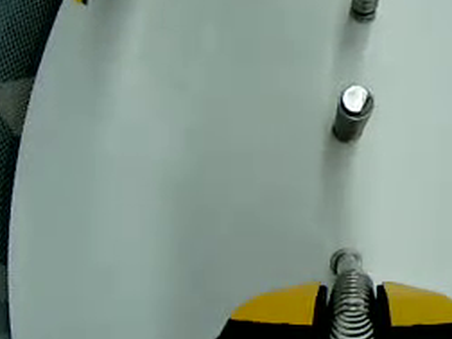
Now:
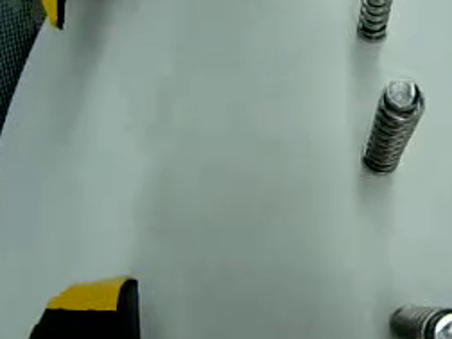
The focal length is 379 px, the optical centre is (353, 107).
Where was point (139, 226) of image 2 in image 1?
[150, 171]
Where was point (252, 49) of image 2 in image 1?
[254, 24]
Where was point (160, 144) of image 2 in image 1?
[171, 103]
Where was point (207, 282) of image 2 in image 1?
[199, 219]
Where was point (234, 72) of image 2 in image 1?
[236, 44]
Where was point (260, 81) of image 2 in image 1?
[258, 55]
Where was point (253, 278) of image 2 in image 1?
[235, 220]
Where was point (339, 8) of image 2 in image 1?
out of view
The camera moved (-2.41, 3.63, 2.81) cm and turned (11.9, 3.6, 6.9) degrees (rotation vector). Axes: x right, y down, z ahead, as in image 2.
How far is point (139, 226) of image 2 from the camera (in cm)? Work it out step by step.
In image 1: (150, 171)
Lens distortion: too large to triangulate
Estimated depth ≈ 15.1 cm
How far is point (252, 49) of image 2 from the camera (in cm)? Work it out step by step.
In image 1: (254, 24)
Lens distortion: too large to triangulate
Estimated depth ≈ 20.4 cm
